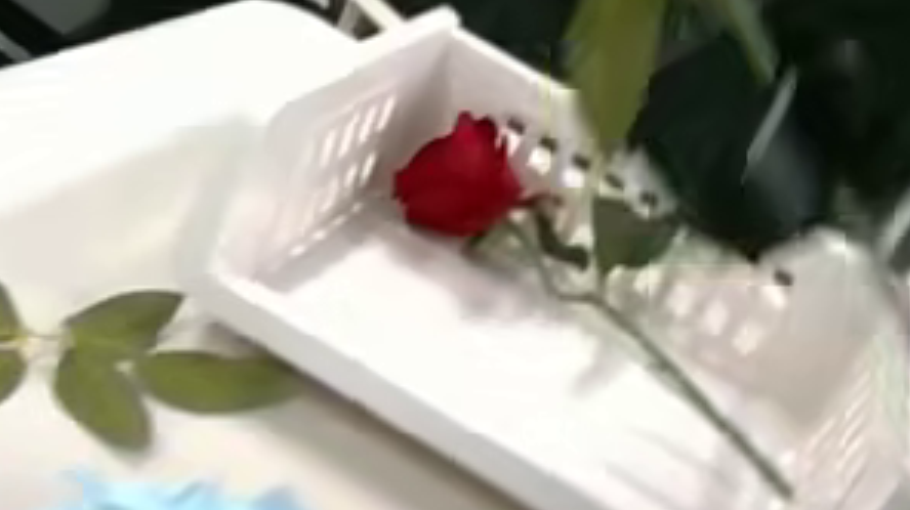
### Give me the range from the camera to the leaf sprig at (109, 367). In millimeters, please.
540

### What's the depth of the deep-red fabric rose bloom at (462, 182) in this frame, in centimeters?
73.3

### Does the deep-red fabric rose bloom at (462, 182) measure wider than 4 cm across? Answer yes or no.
Yes.

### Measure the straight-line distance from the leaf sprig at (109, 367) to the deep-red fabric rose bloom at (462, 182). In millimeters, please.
249

